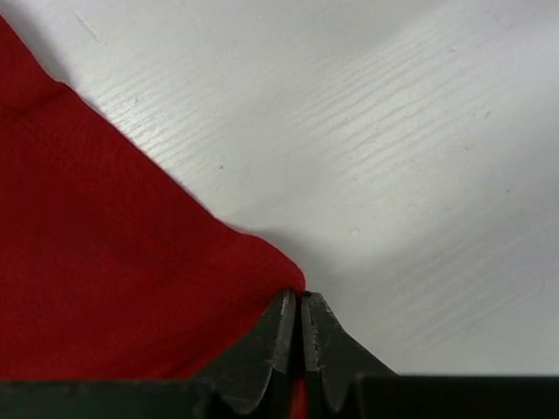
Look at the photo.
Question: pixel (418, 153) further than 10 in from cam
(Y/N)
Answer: N

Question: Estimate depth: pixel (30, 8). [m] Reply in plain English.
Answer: Looking through the camera, pixel (30, 8) is about 0.17 m away.

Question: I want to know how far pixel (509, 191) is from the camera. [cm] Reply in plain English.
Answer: The distance from the camera to pixel (509, 191) is 17 cm.

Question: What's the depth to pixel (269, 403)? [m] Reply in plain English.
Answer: Pixel (269, 403) has a depth from the camera of 0.06 m.

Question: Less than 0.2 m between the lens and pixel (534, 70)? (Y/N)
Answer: Y

